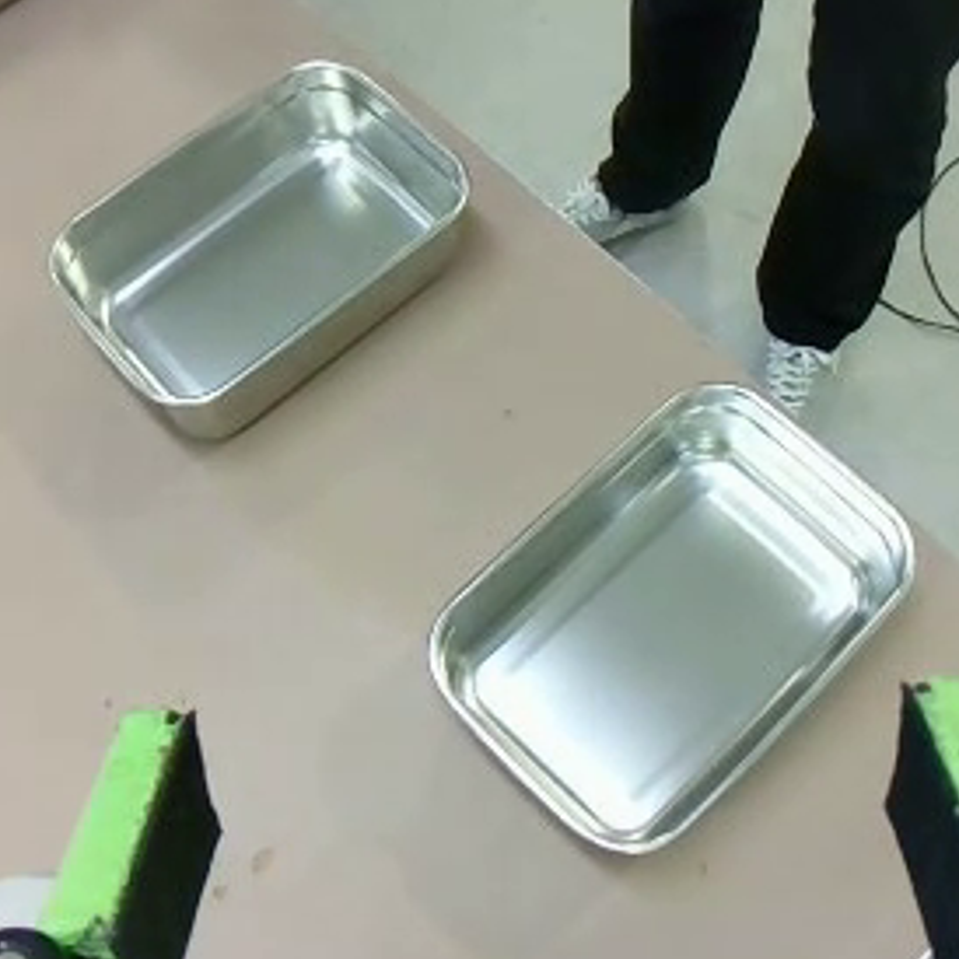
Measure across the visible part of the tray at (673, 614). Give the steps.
Real size ~ 13.2 cm
Opposite edges: (562, 501), (785, 723)
Apparent size = sqrt((785 - 562)**2 + (723 - 501)**2) = 315 px
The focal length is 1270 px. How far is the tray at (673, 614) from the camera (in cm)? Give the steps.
Distance = focal length * real size / apparent size = 1270 * 13.2 / 315 = 53.2 cm
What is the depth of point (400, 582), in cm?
55.7
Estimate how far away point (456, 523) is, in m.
0.571
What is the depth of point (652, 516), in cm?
55.8
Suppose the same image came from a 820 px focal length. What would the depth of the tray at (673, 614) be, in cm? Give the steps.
Distance = focal length * real size / apparent size = 820 * 13.2 / 315 = 34.4 cm
